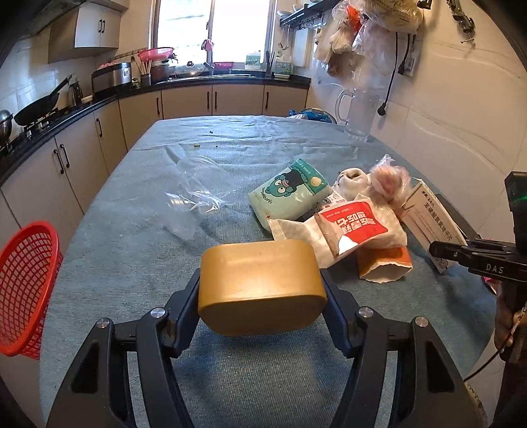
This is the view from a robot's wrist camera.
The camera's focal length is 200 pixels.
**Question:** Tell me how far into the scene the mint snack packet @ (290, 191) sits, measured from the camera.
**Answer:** 7.7 inches.

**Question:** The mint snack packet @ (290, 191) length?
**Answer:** 3.0 inches.

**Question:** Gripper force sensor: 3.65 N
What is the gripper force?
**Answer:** The gripper force is 3.65 N.

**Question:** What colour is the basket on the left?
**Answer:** Red

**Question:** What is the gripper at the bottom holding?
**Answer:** A shiny orange-tan rounded object

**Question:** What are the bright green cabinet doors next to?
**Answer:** The cabinet doors are cream, not bright green.

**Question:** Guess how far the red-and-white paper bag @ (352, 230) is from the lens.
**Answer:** 5.7 inches.

